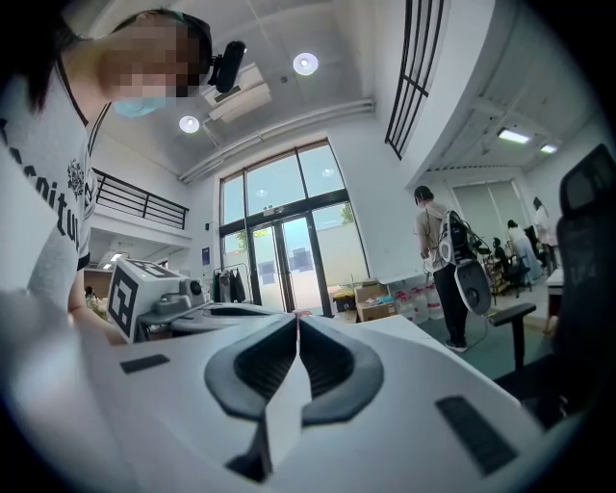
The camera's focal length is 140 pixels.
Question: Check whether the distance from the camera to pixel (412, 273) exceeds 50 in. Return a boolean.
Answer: true

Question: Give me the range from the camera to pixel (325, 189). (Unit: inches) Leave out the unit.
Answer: 123.1

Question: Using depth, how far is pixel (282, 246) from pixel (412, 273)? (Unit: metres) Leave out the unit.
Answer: 2.550

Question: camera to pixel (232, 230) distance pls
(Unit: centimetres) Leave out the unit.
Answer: 358.1

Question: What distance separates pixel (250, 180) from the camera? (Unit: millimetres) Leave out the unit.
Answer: 3711

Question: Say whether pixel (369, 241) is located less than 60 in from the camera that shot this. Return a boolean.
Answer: false

